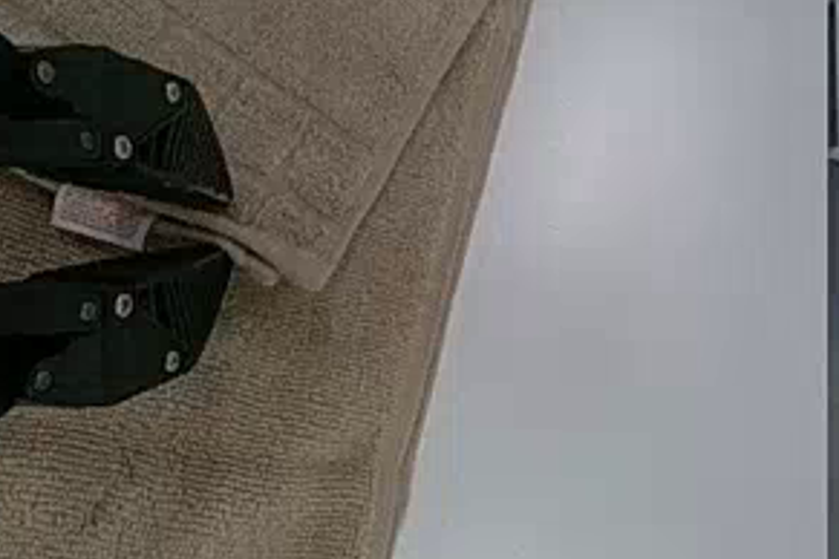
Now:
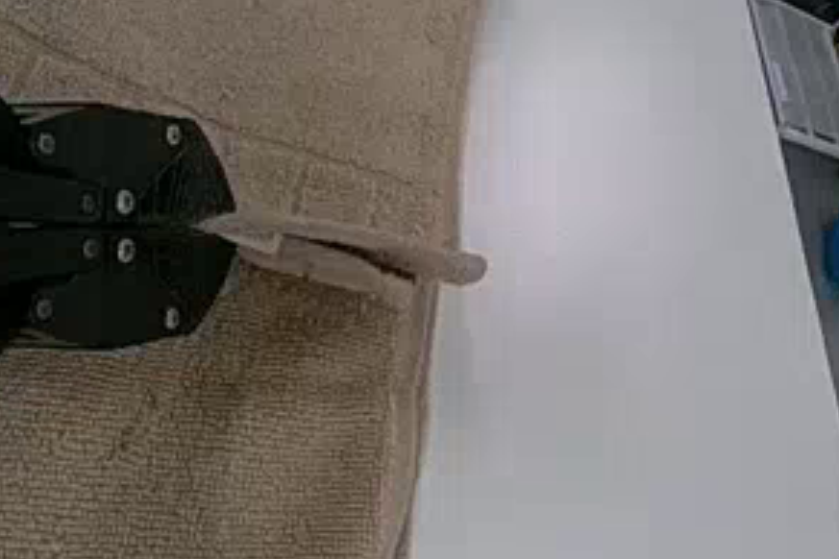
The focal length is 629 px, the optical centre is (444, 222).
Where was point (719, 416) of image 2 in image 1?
[698, 529]
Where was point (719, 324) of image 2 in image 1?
[719, 430]
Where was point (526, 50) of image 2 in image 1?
[572, 104]
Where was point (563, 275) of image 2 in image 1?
[564, 363]
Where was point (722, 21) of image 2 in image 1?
[795, 85]
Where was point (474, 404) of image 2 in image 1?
[444, 498]
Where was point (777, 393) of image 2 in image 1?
[765, 509]
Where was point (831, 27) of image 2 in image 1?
out of view
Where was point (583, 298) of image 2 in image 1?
[581, 391]
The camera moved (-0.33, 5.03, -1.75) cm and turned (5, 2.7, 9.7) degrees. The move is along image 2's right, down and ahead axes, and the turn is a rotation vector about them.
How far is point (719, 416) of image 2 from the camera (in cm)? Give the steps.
In image 1: (698, 529)
Lens distortion: small
With the camera's turn undone = (698, 529) rotated by (-5, -2.7, -9.7) degrees = (728, 546)
Shift in y = 546 - 416 = 130 px
Pixels from centre = 546 - 222 = 324 px
Depth = (focal length * move down - pixels from centre * move ahead) / shift = (629 * 5.03 - 324 * (-1.75)) / 130 = (3163.87 - (-567)) / 130 = 3730.87 / 130 = 28.7 cm
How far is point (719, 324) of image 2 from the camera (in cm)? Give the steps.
In image 1: (719, 430)
Lens distortion: small
With the camera's turn undone = (719, 430) rotated by (-5, -2.7, -9.7) degrees = (728, 439)
Shift in y = 439 - 324 = 115 px
Pixels from centre = 439 - 222 = 217 px
Depth = (focal length * move down - pixels from centre * move ahead) / shift = (629 * 5.03 - 217 * (-1.75)) / 115 = (3163.87 - (-379.75)) / 115 = 3543.62 / 115 = 30.8 cm
